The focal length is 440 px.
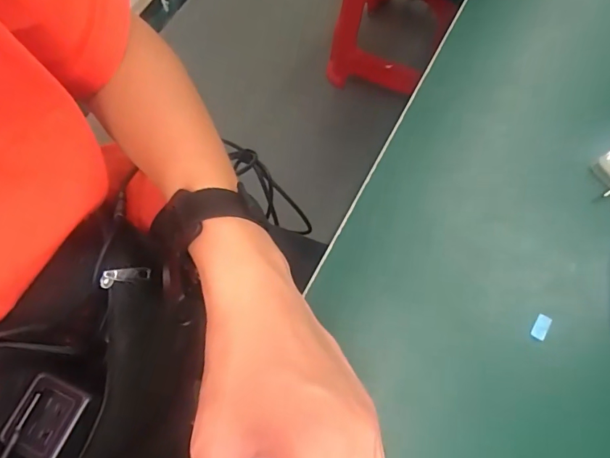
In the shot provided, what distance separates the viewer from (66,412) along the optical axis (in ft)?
1.037

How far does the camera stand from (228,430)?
204 millimetres

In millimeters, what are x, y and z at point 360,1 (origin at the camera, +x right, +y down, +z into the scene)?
(119, -493, 921)

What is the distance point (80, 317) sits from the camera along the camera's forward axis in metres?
0.361

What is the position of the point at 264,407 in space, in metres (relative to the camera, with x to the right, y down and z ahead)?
(-0.017, 0.077, 0.195)

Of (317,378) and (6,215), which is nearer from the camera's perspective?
(317,378)

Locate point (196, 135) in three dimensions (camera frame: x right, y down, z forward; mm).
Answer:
(-73, -63, 294)

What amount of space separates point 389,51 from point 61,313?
986 millimetres

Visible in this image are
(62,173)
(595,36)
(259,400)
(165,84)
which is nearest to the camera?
(259,400)

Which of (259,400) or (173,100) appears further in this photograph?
(173,100)

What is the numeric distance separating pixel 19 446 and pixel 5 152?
0.197 meters

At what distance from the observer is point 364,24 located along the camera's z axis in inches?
45.77

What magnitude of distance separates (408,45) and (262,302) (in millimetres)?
982

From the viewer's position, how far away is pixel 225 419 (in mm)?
205

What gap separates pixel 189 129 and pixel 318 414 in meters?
0.201

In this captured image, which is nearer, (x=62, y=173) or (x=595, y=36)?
(x=62, y=173)

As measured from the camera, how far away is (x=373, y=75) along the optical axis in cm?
104.6

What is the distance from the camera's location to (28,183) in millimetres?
285

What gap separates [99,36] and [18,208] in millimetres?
127

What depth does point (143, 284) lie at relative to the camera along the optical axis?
1.240 ft

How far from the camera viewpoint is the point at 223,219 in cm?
25.5

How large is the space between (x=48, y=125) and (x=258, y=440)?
228 mm

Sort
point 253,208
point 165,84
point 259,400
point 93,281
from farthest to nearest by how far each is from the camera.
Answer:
point 93,281
point 165,84
point 253,208
point 259,400
